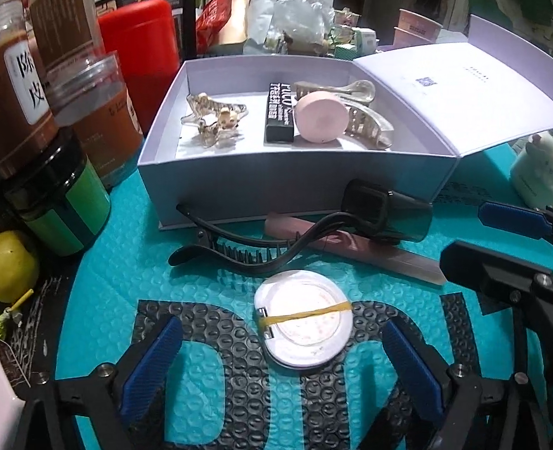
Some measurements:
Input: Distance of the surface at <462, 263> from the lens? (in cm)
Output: 8.2 cm.
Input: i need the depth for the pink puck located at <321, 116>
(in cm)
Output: 21.0 cm.
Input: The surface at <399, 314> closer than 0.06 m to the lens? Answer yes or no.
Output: No.
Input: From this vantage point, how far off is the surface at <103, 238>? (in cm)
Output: 16.0 cm.
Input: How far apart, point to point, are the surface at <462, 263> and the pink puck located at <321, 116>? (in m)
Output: 0.174 m.
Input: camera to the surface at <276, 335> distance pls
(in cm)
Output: 11.5 cm.
